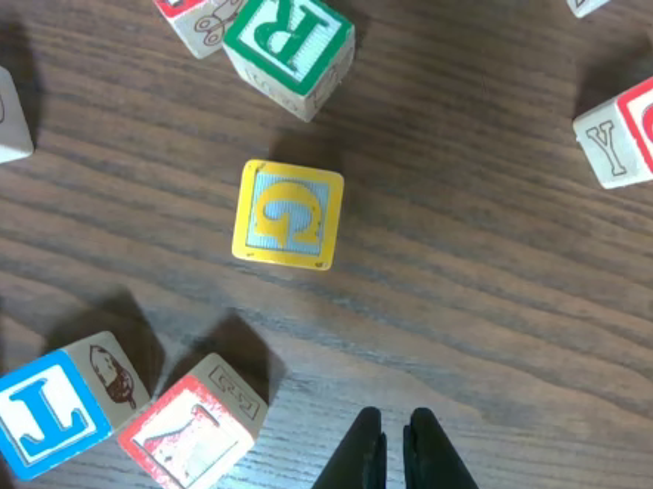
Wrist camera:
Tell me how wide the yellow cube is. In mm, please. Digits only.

29

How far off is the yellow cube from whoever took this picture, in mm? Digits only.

144

